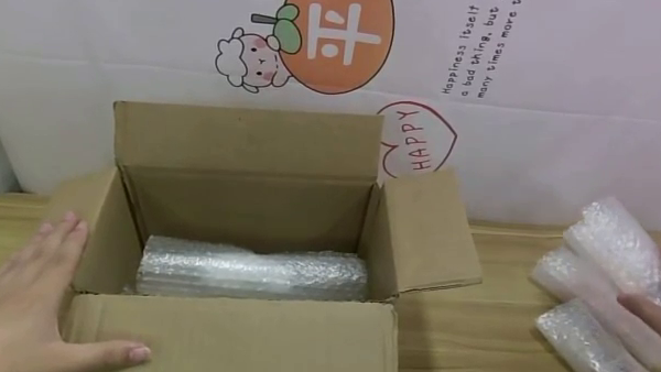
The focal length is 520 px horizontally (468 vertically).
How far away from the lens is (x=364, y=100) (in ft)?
2.08

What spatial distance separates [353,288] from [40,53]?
463 millimetres

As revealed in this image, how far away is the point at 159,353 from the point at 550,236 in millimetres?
582

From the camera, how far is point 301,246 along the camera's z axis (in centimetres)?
60.5

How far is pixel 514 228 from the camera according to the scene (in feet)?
2.60

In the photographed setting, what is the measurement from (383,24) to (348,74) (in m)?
0.08

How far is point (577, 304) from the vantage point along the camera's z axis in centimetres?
62.3

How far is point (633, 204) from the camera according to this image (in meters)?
0.75

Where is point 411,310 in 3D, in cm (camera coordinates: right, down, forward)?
(10.0, 17.1, 64.5)

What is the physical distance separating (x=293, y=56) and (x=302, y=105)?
6.9 centimetres

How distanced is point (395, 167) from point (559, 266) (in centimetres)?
25.7

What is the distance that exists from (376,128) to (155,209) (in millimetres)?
254

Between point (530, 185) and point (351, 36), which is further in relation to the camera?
point (530, 185)

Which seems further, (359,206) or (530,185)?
(530,185)

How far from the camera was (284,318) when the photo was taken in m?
0.42

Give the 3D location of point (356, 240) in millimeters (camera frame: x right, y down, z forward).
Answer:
(30, 70, 602)

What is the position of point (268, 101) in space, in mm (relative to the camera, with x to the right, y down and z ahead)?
(-74, -114, 636)

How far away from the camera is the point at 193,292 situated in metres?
0.49

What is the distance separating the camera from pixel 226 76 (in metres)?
0.61

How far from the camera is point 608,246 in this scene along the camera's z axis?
0.54 meters
